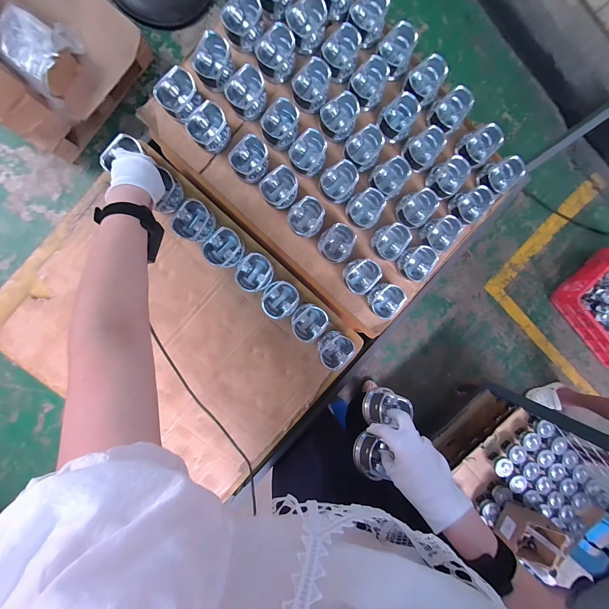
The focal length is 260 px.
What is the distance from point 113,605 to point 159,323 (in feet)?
1.627

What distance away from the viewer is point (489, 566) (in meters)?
0.292

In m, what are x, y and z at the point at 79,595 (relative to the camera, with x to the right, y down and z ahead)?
(-0.104, 0.134, 0.118)

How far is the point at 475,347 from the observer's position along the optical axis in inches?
54.96

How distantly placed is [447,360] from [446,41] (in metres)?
1.499

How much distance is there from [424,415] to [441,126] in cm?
138.8

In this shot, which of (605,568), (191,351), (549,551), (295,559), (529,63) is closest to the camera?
(295,559)

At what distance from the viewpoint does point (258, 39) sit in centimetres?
48.6

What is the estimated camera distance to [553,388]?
1.352 meters

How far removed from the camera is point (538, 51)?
1.179 m

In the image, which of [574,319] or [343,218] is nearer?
[343,218]

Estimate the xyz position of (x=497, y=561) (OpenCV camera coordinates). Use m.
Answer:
(0.220, 0.294, 0.293)

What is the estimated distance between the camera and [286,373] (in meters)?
0.571

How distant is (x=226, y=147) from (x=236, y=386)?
50.7cm

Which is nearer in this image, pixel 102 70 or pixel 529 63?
pixel 102 70

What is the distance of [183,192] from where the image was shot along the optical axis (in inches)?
20.06

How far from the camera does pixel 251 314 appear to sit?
55.6 cm

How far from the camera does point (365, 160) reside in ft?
1.692

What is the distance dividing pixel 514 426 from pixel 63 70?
7.080ft

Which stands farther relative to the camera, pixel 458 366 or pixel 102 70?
pixel 458 366

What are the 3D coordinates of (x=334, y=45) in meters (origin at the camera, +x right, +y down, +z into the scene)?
(0.056, -0.491, 0.486)

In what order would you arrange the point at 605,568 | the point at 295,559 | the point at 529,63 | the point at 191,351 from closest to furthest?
the point at 295,559 → the point at 191,351 → the point at 605,568 → the point at 529,63

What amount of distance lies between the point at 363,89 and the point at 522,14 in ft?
4.363
